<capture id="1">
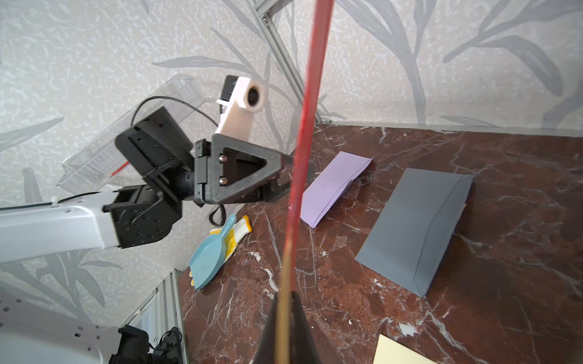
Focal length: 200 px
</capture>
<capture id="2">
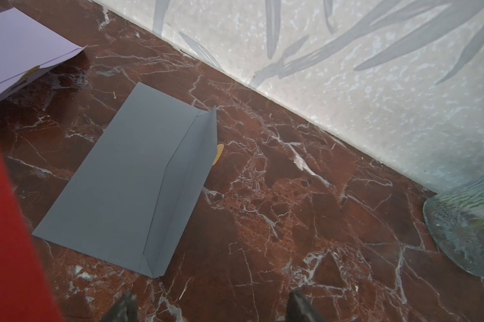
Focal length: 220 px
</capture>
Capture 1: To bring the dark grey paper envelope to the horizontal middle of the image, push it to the left.
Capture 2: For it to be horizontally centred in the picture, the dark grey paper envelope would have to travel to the right.
